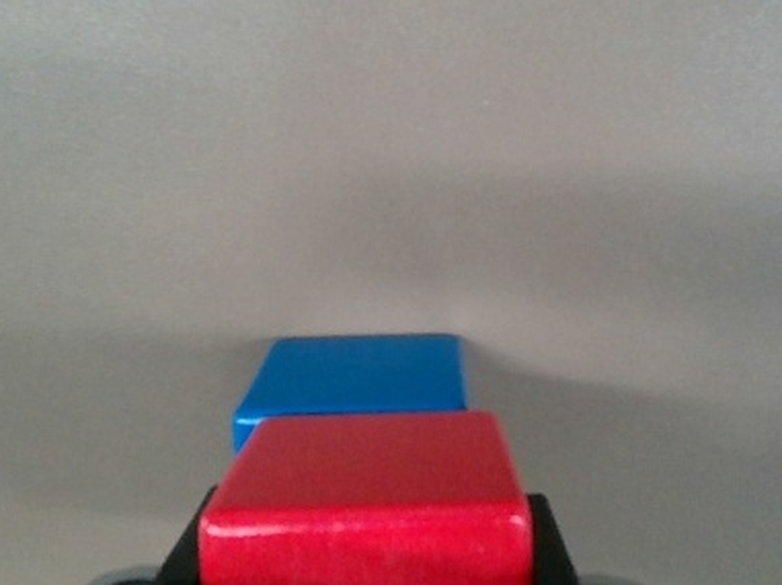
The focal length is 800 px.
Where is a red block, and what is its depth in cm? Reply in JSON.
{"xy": [366, 581], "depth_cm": 12.0}
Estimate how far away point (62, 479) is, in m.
0.216
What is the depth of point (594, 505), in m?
0.221
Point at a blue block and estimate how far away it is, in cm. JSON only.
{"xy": [347, 380], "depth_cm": 18.1}
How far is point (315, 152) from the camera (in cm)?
19.9
